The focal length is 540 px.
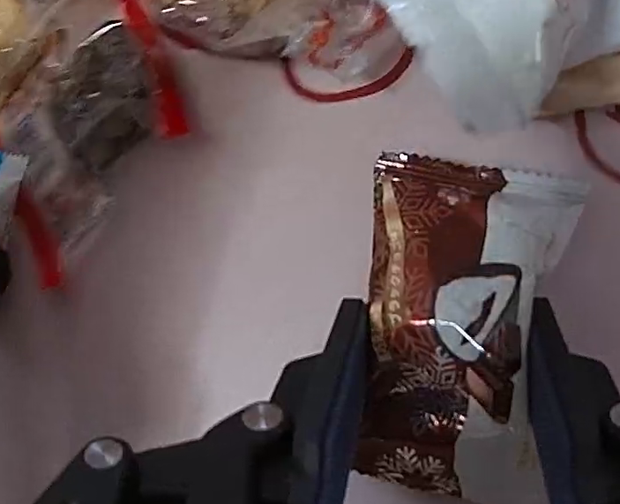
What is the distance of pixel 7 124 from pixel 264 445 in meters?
0.180

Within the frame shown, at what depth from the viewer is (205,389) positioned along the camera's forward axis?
149 millimetres

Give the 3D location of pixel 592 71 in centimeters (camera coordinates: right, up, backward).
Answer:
(7.5, 4.8, -12.4)

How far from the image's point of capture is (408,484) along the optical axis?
113mm

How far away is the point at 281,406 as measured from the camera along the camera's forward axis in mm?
88

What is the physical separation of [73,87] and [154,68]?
0.108 feet

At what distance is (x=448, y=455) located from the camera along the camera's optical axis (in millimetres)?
108

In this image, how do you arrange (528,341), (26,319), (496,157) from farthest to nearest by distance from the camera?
(26,319)
(496,157)
(528,341)

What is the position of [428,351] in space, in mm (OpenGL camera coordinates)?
(24, -21, -109)

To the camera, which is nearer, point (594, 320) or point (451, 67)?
point (451, 67)

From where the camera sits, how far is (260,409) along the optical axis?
8.7cm

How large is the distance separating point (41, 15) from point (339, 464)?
0.186m

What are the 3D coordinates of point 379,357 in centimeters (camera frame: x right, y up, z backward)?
(1.4, -2.3, -11.3)

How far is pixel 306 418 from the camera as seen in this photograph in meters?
0.087

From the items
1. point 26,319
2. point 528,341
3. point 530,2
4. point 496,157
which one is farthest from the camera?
point 26,319

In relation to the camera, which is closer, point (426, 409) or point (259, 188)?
point (426, 409)

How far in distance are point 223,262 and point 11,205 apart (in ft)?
0.260

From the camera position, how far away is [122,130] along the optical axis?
0.534 feet

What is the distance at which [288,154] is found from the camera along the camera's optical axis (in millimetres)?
156

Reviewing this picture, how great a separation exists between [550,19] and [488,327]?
62 millimetres

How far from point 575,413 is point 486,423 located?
0.097 ft

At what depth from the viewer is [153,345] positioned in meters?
0.156

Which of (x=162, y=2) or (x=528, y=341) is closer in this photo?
(x=528, y=341)
